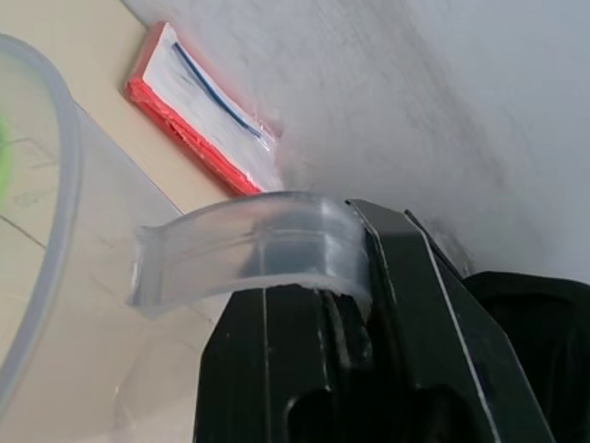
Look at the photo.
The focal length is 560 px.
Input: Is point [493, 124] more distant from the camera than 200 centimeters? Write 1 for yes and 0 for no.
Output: 0
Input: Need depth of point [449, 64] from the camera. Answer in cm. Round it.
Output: 73 centimeters.
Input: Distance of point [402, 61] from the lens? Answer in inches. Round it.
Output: 29 inches.
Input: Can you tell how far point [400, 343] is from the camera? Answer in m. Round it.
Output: 0.06 meters.
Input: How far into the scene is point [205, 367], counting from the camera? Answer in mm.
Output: 60 millimeters.
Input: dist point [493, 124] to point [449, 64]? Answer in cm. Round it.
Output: 12 centimeters.
